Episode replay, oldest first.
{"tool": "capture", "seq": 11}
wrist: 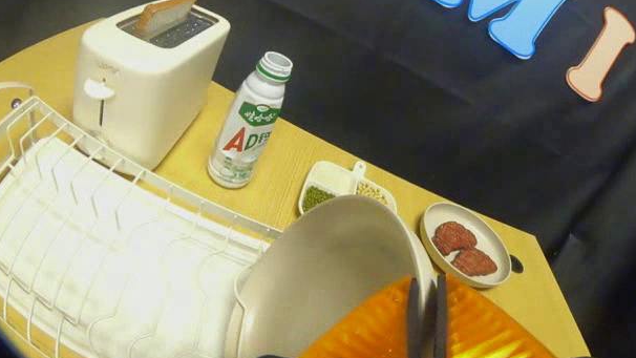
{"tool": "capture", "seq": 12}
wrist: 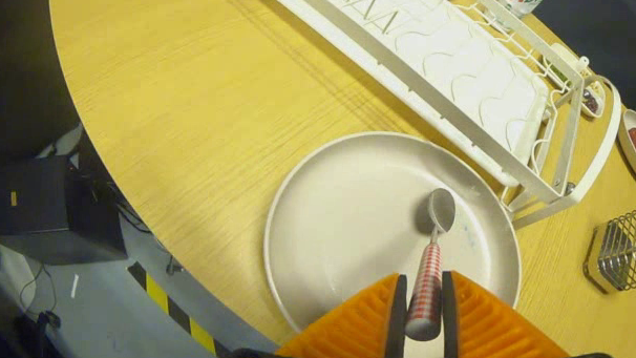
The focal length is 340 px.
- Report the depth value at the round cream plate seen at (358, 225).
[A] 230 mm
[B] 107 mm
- A
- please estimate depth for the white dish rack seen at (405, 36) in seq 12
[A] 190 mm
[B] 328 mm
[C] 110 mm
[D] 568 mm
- B
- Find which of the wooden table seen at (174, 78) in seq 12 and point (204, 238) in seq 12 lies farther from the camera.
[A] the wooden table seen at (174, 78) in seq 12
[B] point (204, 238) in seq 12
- A
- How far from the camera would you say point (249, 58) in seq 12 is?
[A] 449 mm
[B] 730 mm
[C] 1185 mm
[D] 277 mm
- D
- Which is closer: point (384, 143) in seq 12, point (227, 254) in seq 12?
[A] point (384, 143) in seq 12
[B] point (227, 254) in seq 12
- B
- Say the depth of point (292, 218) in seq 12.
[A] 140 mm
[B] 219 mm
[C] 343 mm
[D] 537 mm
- B
